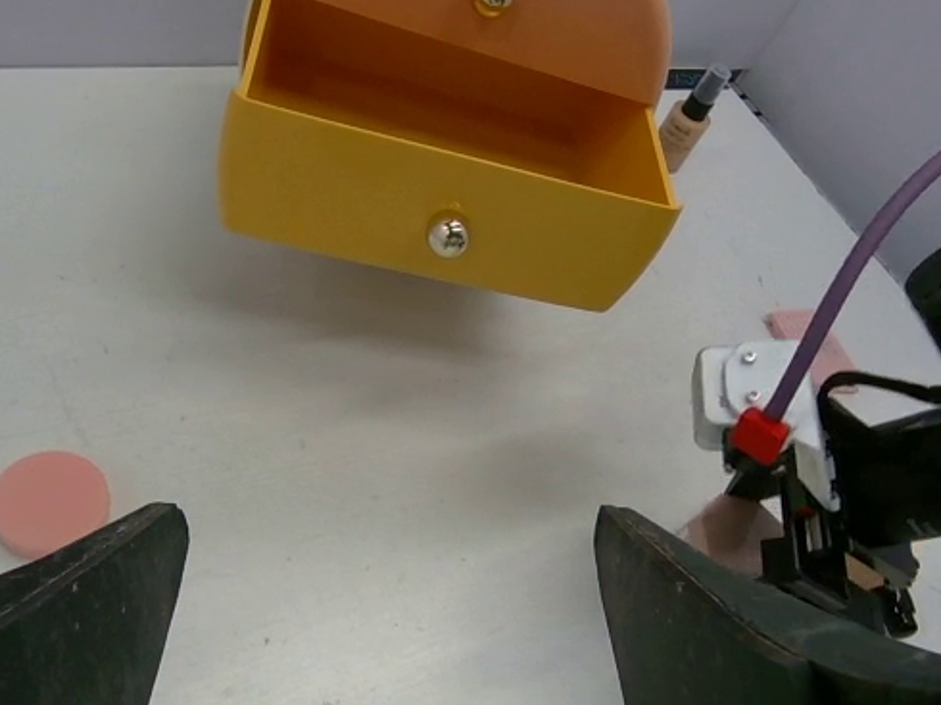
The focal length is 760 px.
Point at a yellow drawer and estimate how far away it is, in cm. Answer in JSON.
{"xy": [379, 152], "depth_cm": 34.5}
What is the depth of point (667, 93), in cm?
78.3
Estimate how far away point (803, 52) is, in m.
0.815
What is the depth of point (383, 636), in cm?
40.0
